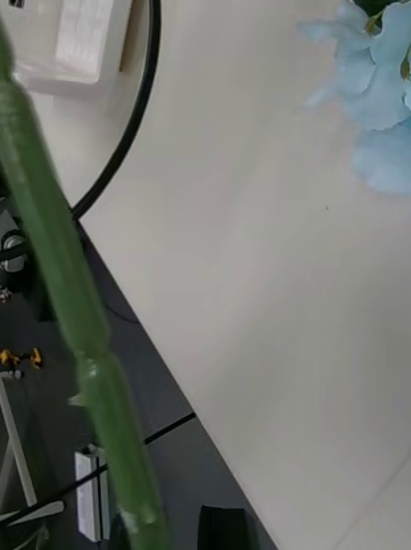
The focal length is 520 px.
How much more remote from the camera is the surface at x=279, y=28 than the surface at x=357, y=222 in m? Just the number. 0.054
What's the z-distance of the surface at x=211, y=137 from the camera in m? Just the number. 0.443
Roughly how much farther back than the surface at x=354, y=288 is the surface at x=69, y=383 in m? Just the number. 2.299
